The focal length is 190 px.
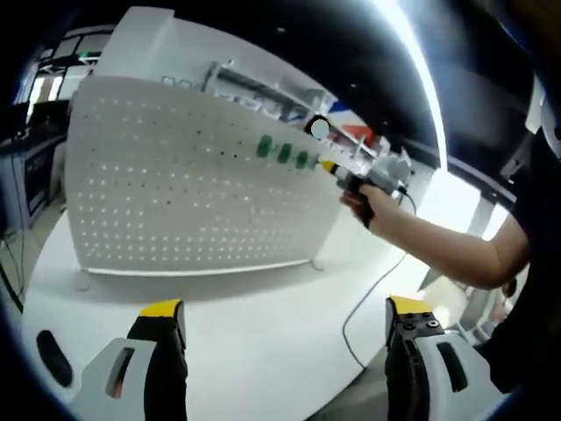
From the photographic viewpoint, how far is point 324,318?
1.327ft

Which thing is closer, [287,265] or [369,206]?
[369,206]

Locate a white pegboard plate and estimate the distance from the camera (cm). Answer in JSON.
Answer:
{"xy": [192, 193], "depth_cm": 29.9}

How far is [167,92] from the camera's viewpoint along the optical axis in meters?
0.191

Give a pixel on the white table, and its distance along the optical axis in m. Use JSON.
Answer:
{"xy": [253, 342], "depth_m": 0.287}

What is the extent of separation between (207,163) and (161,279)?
0.869 ft

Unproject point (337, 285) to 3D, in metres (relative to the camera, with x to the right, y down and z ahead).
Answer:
(0.177, 0.231, 0.562)

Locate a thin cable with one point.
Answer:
(360, 303)

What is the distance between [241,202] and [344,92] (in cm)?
368.9

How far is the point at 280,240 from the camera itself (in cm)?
49.7

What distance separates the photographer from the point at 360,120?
12.845ft

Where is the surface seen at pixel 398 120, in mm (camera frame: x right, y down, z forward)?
(2513, -2056, 3141)

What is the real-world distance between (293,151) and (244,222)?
0.183 meters

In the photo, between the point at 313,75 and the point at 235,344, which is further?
the point at 313,75

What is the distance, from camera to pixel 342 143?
346.8 centimetres

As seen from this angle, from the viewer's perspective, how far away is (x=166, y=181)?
0.261 metres

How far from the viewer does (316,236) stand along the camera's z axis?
23.31 inches

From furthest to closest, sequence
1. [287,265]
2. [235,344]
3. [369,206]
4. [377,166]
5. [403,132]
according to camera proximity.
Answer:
1. [403,132]
2. [287,265]
3. [369,206]
4. [377,166]
5. [235,344]

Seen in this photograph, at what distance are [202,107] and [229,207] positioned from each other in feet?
0.644

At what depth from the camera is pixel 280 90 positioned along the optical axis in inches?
82.52
